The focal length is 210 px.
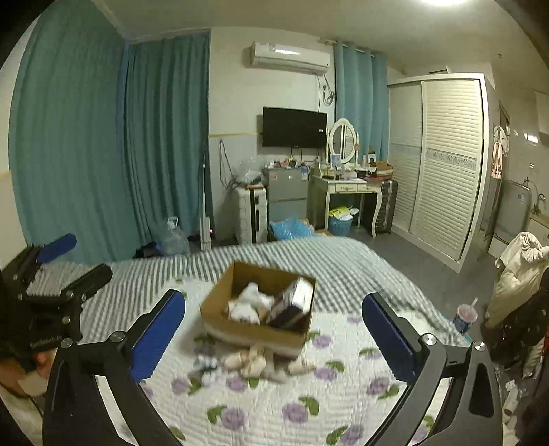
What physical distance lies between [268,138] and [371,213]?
1.488 meters

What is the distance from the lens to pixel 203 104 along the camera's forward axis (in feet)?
6.131

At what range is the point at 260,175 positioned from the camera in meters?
1.954

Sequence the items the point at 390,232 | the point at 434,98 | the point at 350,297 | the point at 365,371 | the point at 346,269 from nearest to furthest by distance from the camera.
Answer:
the point at 365,371, the point at 350,297, the point at 346,269, the point at 434,98, the point at 390,232

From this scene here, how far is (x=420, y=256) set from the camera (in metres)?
1.923

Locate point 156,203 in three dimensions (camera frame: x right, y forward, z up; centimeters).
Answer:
(-128.5, 207.8, 21.9)

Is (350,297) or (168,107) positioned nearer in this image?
(350,297)

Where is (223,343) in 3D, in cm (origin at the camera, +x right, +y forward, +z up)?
(-11.8, 42.3, -27.6)

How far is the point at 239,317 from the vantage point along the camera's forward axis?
1.427ft

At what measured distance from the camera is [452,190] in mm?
1599

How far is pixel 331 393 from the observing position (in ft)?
0.952

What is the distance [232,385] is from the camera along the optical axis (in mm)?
325

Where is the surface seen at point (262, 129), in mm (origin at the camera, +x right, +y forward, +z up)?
(-129, 2098, 986)

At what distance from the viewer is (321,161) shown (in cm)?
232.7

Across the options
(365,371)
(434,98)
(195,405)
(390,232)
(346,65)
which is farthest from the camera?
(390,232)

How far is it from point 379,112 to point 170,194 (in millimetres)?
2754

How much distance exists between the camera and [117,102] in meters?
1.418

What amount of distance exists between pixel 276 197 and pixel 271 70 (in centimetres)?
142.8

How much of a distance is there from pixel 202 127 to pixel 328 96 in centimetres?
147.5

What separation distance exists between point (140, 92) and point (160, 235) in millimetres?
1554

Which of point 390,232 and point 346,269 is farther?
point 390,232

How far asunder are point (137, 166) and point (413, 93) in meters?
3.253
